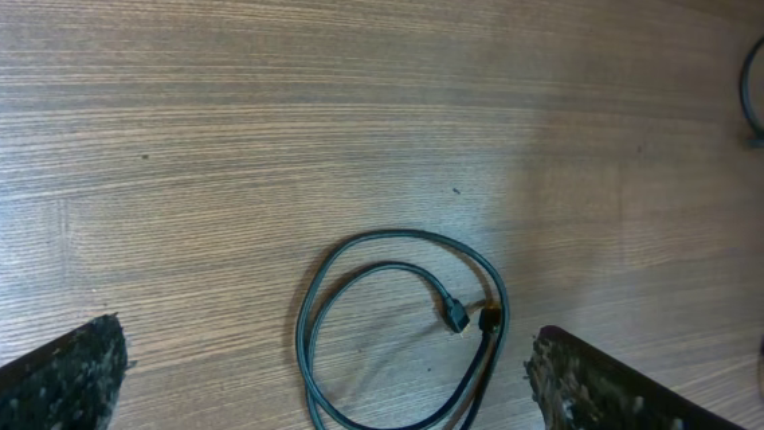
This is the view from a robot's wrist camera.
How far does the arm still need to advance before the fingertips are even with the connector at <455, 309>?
Around 18.0 cm forward.
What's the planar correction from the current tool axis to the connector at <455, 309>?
The gripper should go 9.0 cm right and 15.0 cm down.
